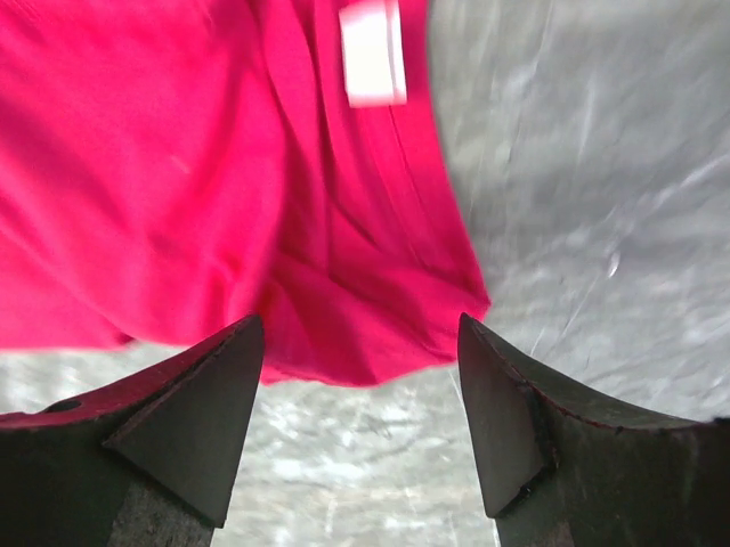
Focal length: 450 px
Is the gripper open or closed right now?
It's open.
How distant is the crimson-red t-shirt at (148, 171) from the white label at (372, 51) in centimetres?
9.6 centimeters.
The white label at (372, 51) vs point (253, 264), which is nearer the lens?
The white label at (372, 51).
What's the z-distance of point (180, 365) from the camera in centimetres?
9.9 centimeters.
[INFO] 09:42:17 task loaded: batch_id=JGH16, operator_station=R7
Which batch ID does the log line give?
JGH16
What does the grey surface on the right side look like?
It looks wrinkled and a bit shiny, with uneven light and dark patches.
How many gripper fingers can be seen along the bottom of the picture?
There are two gripper fingers in view.
